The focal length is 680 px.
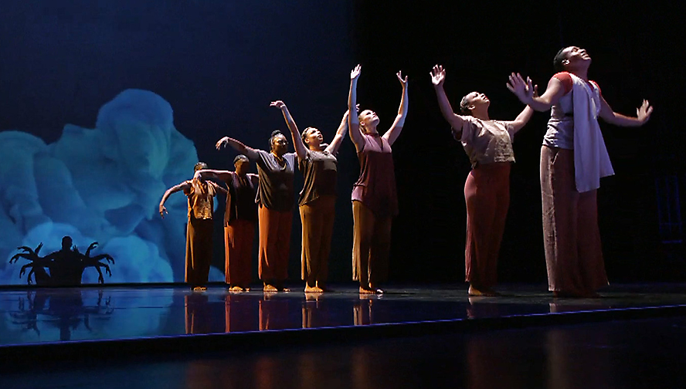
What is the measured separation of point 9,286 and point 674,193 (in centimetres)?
830

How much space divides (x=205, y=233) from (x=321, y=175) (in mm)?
2792

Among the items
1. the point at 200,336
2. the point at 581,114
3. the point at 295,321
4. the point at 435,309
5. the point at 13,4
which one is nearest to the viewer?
the point at 200,336

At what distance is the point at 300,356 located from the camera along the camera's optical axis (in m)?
2.22

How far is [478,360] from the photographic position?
6.87ft

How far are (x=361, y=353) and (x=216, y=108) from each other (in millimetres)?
8474

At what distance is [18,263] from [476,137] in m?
6.80

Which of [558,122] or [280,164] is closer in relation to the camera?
[558,122]

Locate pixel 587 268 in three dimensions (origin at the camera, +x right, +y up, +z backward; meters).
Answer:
(1.61, -0.49, -4.58)

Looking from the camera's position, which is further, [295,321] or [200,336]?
[295,321]

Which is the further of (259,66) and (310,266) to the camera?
(259,66)

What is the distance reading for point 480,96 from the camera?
5528 millimetres

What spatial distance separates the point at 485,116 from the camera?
543cm

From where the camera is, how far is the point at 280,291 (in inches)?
267

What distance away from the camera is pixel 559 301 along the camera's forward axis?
422cm

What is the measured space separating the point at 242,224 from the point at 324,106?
12.5 feet

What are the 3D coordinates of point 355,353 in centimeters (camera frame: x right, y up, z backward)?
(4, -53, -227)

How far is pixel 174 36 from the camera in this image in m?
10.2

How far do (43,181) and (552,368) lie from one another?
28.7ft

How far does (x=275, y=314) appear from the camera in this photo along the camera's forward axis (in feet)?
11.0

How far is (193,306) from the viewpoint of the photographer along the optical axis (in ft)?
13.6

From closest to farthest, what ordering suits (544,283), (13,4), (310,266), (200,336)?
(200,336)
(310,266)
(544,283)
(13,4)

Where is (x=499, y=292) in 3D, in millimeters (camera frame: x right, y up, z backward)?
(1216, -767, -5377)
